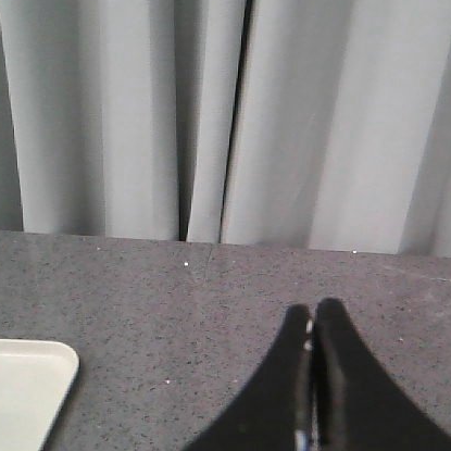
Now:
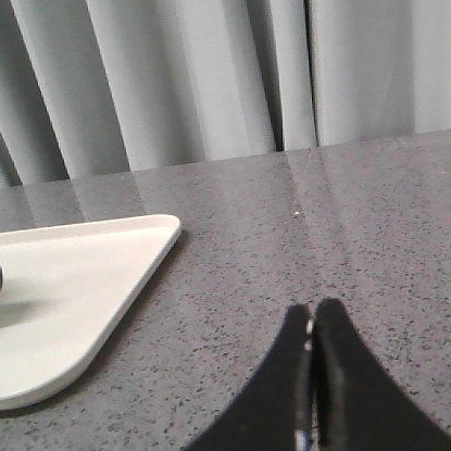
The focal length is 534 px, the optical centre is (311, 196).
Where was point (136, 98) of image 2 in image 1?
[44, 165]
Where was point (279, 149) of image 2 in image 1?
[182, 239]
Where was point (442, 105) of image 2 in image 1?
[337, 226]
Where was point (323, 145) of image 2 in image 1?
[225, 242]
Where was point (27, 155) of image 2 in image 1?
out of view
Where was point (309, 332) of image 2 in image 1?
on the gripper
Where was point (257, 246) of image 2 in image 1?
[149, 402]
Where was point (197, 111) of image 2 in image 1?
[106, 185]
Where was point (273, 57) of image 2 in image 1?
[193, 158]
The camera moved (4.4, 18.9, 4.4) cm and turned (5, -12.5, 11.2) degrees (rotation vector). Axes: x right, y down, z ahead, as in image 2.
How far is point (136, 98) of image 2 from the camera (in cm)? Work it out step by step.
In image 1: (44, 165)
Lens distortion: small
With the camera's turn undone = (44, 165) rotated by (-5, 12.5, -11.2) degrees = (180, 250)
Shift in y = 250 - 98 = 152 px
Pixels from centre = 250 - 196 = 54 px
Depth = (focal length × move down - pixels from centre × move ahead) / shift = (534 × 18.9 - 54 × 4.4) / 152 = (10092.6 - 237.6) / 152 = 9855 / 152 = 64.8 cm
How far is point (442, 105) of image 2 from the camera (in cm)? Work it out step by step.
In image 1: (337, 226)
Lens distortion: small
With the camera's turn undone = (337, 226) rotated by (-5, 12.5, -11.2) degrees = (467, 257)
Shift in y = 257 - 105 = 152 px
Pixels from centre = 257 - 196 = 61 px
Depth = (focal length × move down - pixels from centre × move ahead) / shift = (534 × 18.9 - 61 × 4.4) / 152 = (10092.6 - 268.4) / 152 = 9824.2 / 152 = 64.6 cm
